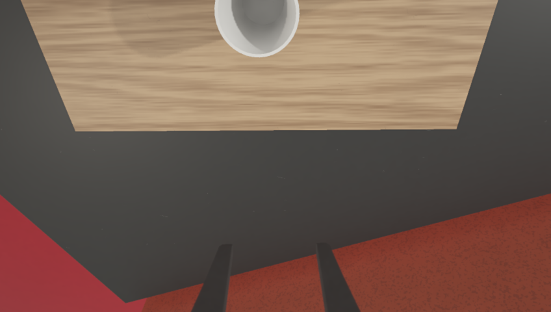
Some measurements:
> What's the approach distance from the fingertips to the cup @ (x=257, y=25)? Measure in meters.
0.322 m
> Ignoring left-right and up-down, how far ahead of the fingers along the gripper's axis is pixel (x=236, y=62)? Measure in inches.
13.1 in
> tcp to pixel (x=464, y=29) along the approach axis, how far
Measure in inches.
12.6 in
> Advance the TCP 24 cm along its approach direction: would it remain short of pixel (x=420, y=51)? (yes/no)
yes
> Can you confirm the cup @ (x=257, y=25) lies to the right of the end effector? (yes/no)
no
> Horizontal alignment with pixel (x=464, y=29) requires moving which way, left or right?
right
